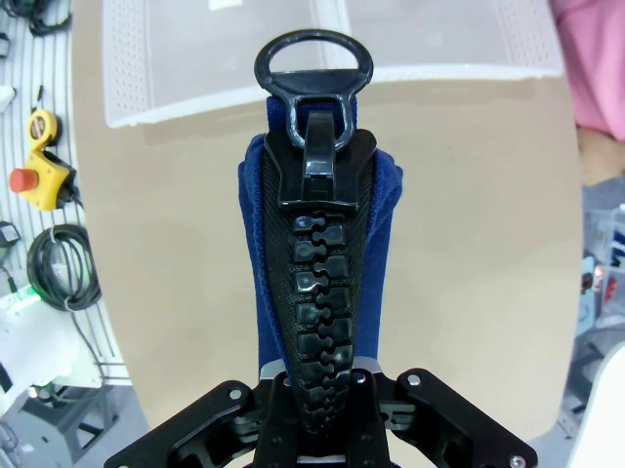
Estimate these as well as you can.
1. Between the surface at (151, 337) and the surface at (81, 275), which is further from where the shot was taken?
The surface at (81, 275)
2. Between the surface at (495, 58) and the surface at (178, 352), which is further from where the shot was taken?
The surface at (178, 352)
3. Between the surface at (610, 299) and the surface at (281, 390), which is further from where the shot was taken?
The surface at (610, 299)
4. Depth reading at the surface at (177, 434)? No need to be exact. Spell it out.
Eight centimetres
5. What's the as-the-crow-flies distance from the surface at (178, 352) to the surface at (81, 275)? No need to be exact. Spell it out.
Twenty-five centimetres
